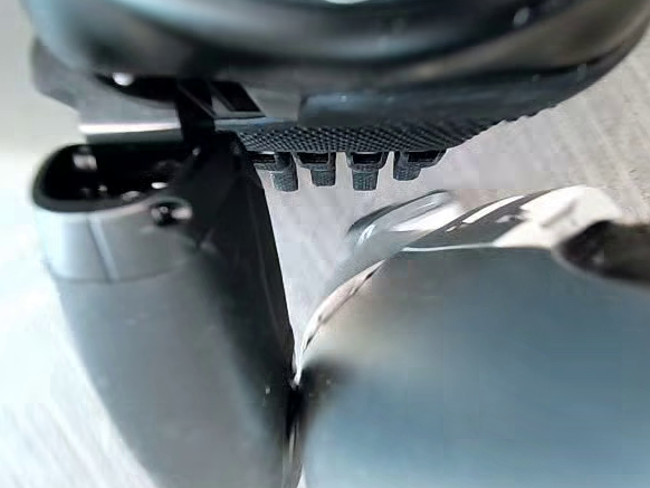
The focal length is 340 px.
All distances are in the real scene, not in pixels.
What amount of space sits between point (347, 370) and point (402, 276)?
0.088ft

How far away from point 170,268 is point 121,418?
0.033 meters

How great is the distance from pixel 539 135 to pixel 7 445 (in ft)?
4.171

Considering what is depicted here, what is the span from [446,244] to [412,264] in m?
0.013

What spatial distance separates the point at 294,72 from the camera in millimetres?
47

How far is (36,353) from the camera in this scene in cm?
72.4

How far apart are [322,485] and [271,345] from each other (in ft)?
0.096

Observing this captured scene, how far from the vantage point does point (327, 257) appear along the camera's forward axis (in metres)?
0.641

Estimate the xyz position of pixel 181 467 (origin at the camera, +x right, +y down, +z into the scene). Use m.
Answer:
(-0.027, 0.043, 0.065)

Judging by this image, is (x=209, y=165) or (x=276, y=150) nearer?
(x=209, y=165)

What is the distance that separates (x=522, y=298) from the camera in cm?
6.2

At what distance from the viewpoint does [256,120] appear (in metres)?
0.069

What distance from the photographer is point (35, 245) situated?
2.346ft

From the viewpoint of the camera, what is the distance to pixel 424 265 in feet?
0.275

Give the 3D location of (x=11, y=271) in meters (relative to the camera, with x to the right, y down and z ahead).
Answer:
(-0.647, 0.058, 0.722)

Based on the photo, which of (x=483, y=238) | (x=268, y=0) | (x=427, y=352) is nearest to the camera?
(x=268, y=0)

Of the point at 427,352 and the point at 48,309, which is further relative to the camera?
the point at 48,309

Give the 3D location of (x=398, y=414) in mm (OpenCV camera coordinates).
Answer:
(13, 31, 61)

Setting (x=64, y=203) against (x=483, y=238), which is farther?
(x=483, y=238)

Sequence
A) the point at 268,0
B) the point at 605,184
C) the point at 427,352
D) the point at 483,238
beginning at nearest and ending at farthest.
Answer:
the point at 268,0
the point at 427,352
the point at 483,238
the point at 605,184

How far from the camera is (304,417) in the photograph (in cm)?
7.5

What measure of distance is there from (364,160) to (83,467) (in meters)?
0.946

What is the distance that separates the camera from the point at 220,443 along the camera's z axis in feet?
0.208
